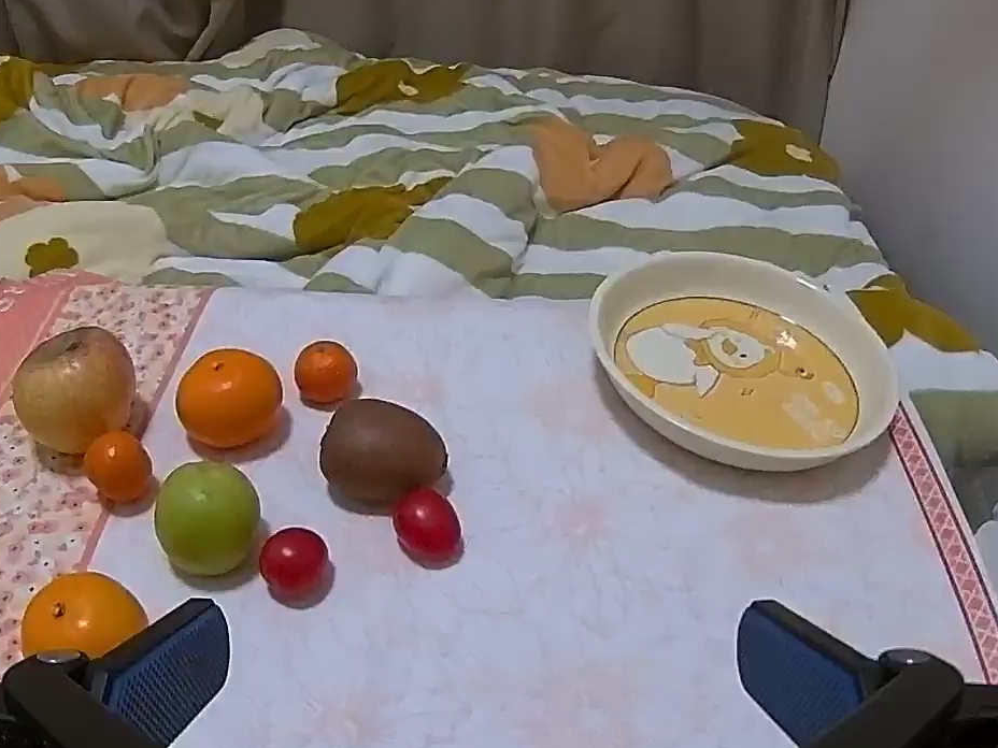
Of the two, the bowl and the kiwi, which is closest to the camera? Answer in a sentence.
In this photo, of the bowl and the kiwi, the one closer to the camera is the kiwi.
Tell me if the kiwi would slide into a 20 centimeters opening without touching the sides. Write 1 for yes and 0 for no.
1
